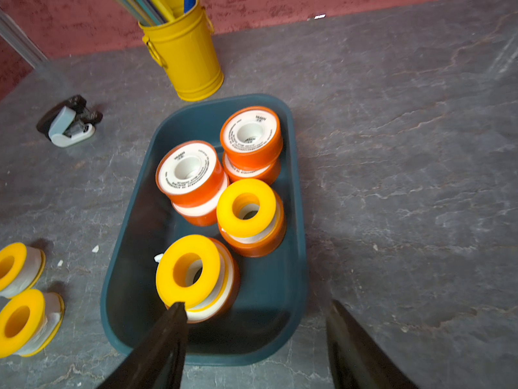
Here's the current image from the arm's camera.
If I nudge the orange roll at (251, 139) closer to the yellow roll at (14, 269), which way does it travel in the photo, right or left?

Left

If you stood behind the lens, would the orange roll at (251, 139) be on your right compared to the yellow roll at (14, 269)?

Yes

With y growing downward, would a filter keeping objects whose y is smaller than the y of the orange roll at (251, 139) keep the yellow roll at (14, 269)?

No

